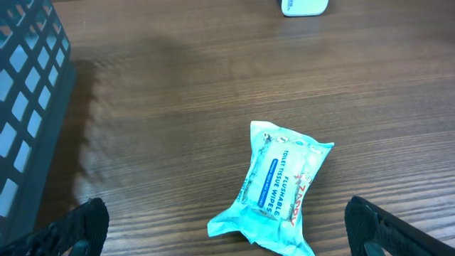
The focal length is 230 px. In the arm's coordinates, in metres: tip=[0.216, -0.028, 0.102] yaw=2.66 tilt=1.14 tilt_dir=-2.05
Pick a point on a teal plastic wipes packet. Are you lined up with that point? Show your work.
Teal plastic wipes packet: at (263, 214)
Where the gripper would land if it went straight down: below the image
Error right in the image ≈ 0.026 m
Error up in the image ≈ 0.025 m
Image right, in the arm's axes = (cos(yaw), sin(yaw)) = (cos(2.66), sin(2.66)) = (-0.886, 0.463)
Image up, in the arm's axes = (-sin(yaw), cos(yaw)) = (-0.463, -0.886)
Move = error right * image right + error up * image up = 0.026 * (-0.886, 0.463) + 0.025 * (-0.463, -0.886) = (-0.035, -0.010) m
Goal = tip + move = (0.216, -0.028) + (-0.035, -0.010) = (0.181, -0.038) m
Length of the move = sqrt((-0.035)^2 + (-0.010)^2) = 0.036 m
Lined up (within 0.02 m)? 0.036 >= 0.02, so no
